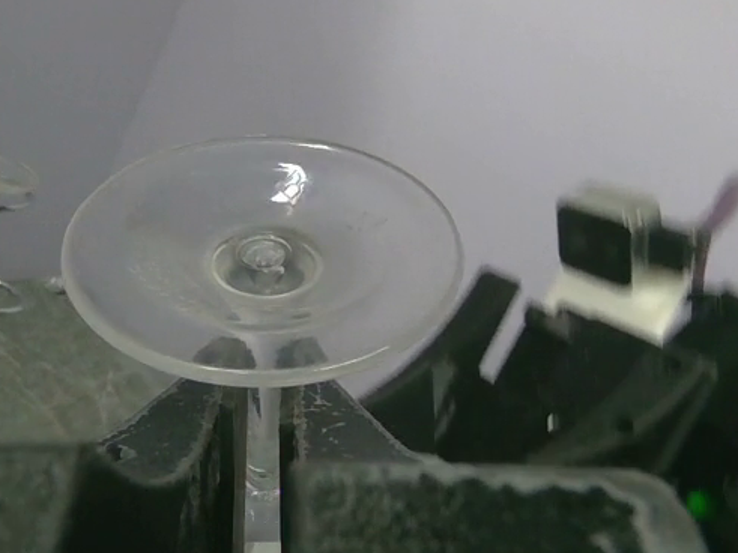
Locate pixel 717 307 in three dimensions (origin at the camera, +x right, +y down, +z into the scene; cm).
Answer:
(17.5, 1.5, 34.6)

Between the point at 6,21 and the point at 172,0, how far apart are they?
0.768ft

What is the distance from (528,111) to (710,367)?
1.526 ft

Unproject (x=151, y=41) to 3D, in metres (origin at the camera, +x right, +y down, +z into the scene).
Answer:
(-0.289, -0.312, 0.827)

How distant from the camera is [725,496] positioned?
356mm

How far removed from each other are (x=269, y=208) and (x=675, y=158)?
61.9 cm

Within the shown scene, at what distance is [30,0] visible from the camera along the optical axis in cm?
64.8

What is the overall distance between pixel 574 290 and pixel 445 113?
42.9 centimetres

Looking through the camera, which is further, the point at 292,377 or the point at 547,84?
the point at 547,84

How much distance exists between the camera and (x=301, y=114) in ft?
2.569

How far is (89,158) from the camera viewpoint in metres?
0.860

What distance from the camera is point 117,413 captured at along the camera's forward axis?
2.515 ft

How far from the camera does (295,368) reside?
102mm

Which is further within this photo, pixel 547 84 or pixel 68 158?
pixel 68 158

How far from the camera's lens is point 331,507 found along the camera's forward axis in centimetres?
3.3

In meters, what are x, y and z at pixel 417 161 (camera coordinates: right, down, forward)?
(0.052, -0.129, 0.736)

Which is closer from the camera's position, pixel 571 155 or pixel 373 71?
pixel 571 155

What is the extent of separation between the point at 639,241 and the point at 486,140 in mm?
419

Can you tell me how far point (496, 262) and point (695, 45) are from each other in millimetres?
276

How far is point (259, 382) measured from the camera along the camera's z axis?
99 millimetres

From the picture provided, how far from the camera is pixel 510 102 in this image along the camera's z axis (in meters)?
0.693

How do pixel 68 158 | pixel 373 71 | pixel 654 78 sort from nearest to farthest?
1. pixel 654 78
2. pixel 373 71
3. pixel 68 158

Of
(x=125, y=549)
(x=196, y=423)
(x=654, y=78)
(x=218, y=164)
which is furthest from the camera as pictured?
(x=654, y=78)
